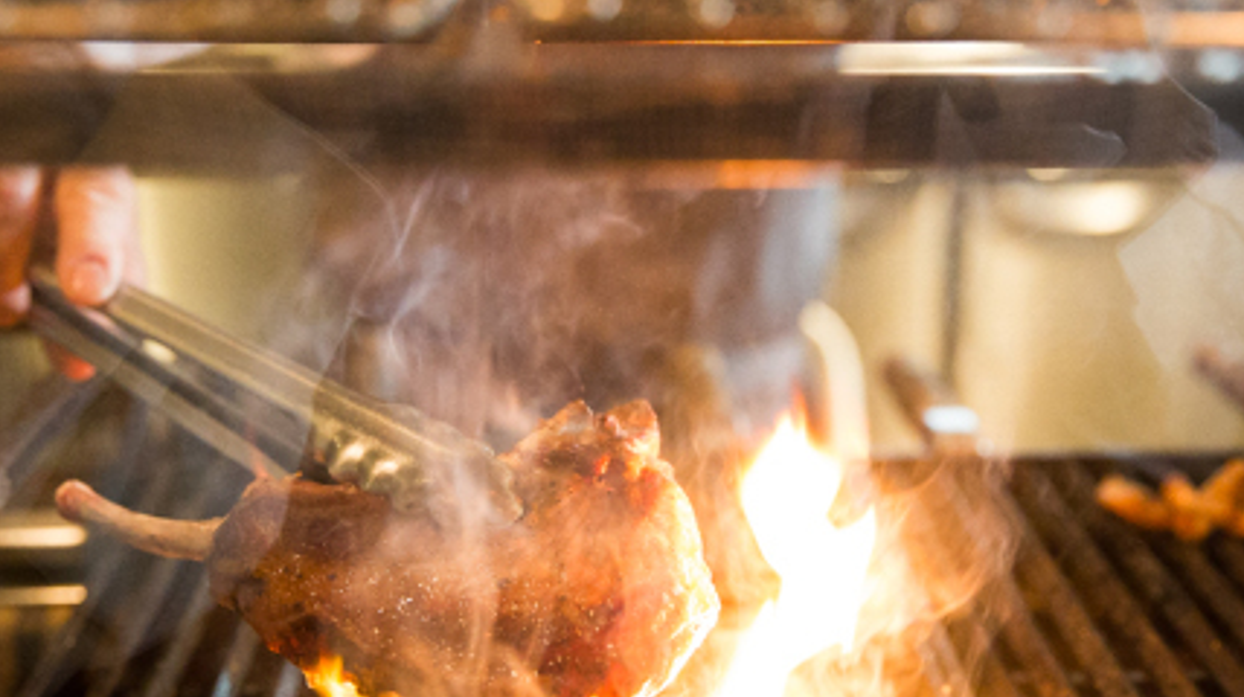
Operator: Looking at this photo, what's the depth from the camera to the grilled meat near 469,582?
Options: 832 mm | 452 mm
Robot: 452 mm
